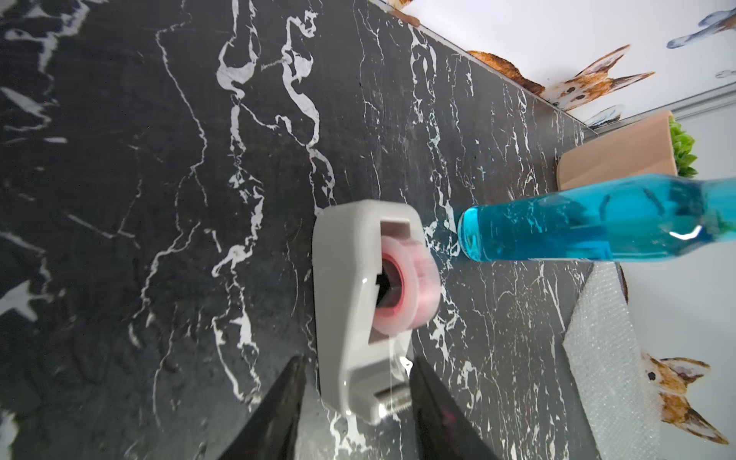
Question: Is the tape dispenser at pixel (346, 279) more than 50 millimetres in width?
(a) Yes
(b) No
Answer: a

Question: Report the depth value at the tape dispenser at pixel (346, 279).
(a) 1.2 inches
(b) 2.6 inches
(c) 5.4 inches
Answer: c

